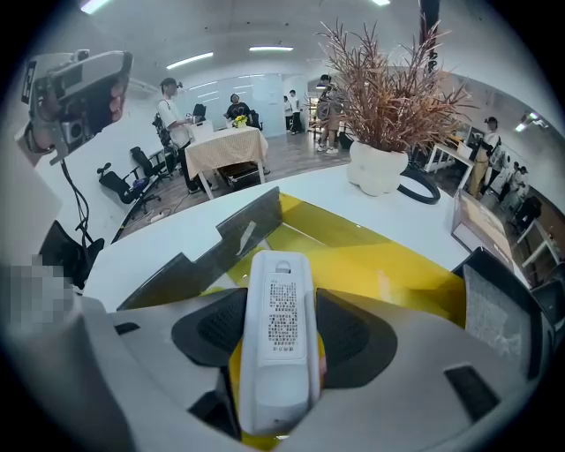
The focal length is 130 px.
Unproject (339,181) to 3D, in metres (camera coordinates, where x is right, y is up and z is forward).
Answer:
(0.122, 0.094, 0.259)

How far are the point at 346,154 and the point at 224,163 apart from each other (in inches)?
101.75

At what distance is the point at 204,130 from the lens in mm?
1443

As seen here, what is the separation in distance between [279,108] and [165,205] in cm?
510.8

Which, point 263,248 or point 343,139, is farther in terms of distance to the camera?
point 343,139

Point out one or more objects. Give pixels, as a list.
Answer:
- remote (281, 327)
- black ring (420, 188)

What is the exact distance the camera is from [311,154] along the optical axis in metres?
2.749

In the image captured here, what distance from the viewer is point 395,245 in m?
0.089

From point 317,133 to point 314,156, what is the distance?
7.921 feet

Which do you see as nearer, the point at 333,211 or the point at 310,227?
the point at 310,227

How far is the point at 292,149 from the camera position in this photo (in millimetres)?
3097

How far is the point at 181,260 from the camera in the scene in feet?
0.306

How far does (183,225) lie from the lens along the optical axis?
0.682 ft

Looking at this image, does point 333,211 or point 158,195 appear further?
point 158,195

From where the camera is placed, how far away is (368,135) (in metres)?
0.164

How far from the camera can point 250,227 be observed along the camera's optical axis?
0.142 metres

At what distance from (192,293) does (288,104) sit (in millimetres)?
6210

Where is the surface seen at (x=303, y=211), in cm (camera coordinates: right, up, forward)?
(2.4, 1.6, 14.5)
